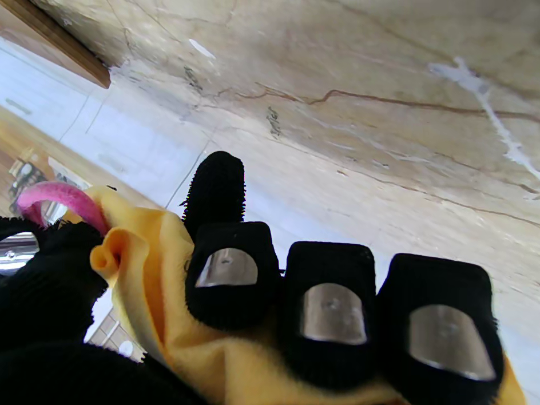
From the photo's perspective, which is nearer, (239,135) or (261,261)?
(261,261)

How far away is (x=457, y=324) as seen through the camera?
0.253 feet

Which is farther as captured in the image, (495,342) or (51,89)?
(51,89)

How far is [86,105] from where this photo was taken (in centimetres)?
70.1

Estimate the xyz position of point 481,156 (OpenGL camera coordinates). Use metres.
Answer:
(0.061, 0.013, -0.093)

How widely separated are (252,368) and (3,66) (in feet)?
3.344

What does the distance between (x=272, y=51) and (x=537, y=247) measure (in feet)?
0.427

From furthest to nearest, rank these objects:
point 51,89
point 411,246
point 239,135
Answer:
point 51,89, point 411,246, point 239,135

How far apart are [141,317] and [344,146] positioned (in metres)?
0.108

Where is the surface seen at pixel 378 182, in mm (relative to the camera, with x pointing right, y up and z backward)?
(56, 10, -164)

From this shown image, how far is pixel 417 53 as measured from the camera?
2.82 inches

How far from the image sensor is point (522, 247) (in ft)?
0.450

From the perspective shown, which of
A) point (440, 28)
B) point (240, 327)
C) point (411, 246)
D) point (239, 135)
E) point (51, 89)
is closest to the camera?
point (440, 28)

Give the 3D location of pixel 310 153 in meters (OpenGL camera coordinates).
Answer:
(0.023, 0.028, -0.186)

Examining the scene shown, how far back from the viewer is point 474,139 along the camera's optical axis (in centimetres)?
8.8

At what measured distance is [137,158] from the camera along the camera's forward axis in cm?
63.4

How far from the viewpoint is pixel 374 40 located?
7.5 cm

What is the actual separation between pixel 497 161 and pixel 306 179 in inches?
6.55

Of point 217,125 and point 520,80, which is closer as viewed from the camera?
point 520,80

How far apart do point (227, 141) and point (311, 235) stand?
0.256 m

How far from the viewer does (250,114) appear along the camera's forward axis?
17.9 centimetres

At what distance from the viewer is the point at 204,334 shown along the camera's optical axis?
8.4 centimetres

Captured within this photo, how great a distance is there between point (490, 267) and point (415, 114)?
0.154 metres
